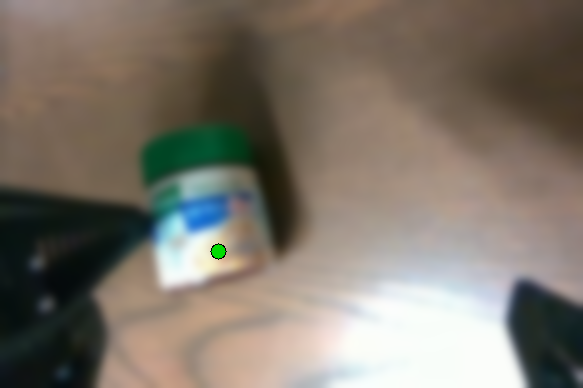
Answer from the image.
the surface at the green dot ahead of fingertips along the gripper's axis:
9.8 cm
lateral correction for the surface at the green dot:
Left: 4.0 cm
